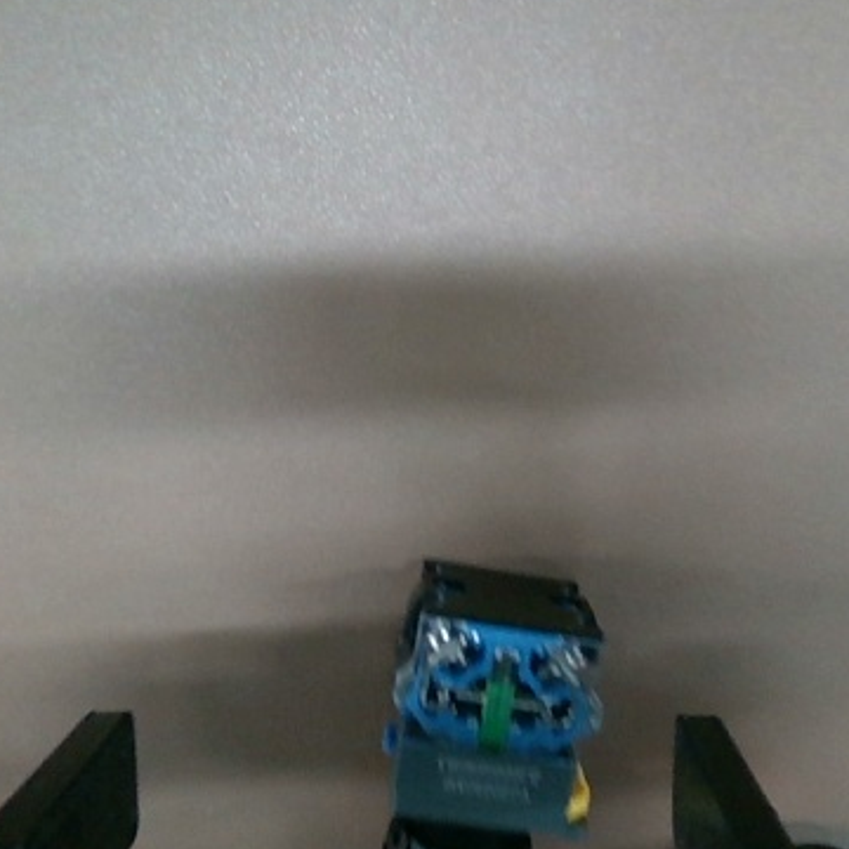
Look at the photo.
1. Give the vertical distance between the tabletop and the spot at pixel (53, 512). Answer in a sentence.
Relative to the tabletop, the height of the spot at pixel (53, 512) is 0.0cm.
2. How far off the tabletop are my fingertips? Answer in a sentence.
The fingertips are 2.4cm off the tabletop.
